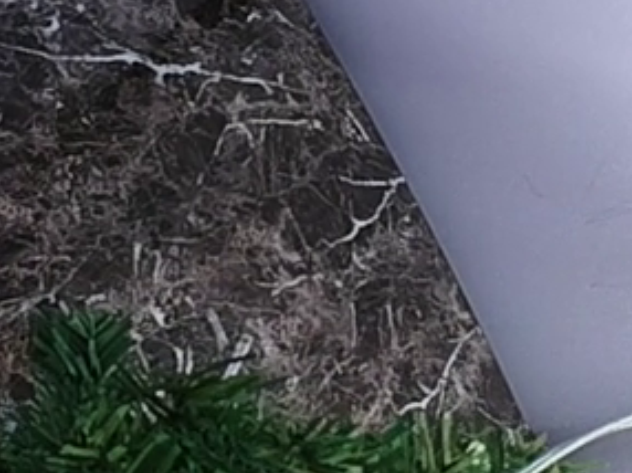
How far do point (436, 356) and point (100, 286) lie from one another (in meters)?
0.358

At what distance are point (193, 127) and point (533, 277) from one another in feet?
1.438

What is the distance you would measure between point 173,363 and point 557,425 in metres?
0.545

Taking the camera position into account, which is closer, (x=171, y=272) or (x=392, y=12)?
(x=171, y=272)

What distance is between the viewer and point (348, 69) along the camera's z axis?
89.0cm

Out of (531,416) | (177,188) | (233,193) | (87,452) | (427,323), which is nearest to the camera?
(87,452)

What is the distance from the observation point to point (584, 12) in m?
0.730

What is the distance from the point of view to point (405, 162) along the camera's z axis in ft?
2.880

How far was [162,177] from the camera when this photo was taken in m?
0.531

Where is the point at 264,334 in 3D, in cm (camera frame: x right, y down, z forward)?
(-3.6, 7.1, 54.3)

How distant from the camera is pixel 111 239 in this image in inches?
18.63

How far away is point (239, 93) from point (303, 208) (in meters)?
0.114

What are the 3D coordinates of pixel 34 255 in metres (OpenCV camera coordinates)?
(-0.163, 0.013, 0.422)

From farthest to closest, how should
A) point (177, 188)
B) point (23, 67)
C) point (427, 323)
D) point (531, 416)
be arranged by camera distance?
point (531, 416) > point (427, 323) > point (177, 188) > point (23, 67)

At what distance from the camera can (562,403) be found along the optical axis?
833 mm

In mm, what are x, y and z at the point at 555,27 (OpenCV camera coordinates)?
(257, -208, 750)

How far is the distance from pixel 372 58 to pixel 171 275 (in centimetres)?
46.8

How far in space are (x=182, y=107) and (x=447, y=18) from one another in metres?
0.370

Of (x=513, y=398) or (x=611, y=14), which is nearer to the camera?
(x=611, y=14)

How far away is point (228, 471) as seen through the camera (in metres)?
0.140

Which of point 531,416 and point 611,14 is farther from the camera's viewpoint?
point 531,416

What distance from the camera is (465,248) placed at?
0.861 metres

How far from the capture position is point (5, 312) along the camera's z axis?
1.289 feet
